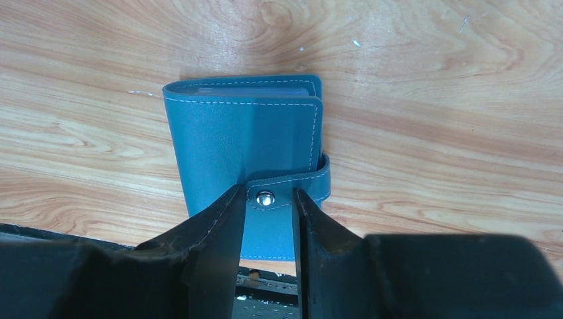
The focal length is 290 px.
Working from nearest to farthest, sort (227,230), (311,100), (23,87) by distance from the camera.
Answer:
(227,230) < (311,100) < (23,87)

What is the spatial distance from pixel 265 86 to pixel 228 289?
9.0cm

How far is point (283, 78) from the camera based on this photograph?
0.14 m

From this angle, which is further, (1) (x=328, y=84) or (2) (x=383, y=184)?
(2) (x=383, y=184)

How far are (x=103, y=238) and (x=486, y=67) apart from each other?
0.838ft

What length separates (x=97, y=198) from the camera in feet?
0.61

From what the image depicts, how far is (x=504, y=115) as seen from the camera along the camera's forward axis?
13.9cm

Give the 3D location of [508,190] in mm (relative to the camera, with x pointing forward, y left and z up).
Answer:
(159, -130, -18)

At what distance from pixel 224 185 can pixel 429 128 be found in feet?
0.36

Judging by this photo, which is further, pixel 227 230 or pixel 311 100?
pixel 311 100

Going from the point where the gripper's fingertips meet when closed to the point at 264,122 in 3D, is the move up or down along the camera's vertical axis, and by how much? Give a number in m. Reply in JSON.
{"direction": "up", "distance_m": 0.034}

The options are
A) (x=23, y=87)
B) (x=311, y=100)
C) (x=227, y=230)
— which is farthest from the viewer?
(x=23, y=87)

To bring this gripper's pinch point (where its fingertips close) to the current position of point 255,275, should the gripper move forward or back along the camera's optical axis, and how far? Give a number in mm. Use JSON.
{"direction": "forward", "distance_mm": 73}

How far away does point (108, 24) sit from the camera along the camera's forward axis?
13.4cm

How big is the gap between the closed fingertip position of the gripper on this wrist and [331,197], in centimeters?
4.4

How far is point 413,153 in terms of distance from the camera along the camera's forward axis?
15.3 centimetres

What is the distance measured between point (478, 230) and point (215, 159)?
0.537ft

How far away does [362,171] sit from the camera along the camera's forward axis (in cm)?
16.1

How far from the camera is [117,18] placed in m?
0.13

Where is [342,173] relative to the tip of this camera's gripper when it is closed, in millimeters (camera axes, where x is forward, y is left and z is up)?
(13, -42, 9)

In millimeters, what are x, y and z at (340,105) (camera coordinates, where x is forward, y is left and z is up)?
(144, -31, 26)

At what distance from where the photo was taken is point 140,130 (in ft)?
0.53

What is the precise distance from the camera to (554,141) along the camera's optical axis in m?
0.14

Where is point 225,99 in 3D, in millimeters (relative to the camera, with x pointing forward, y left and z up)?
(124, 23, 25)

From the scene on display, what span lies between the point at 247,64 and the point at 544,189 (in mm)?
175

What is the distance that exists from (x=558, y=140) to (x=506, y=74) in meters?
0.05

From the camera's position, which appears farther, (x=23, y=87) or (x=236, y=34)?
(x=23, y=87)
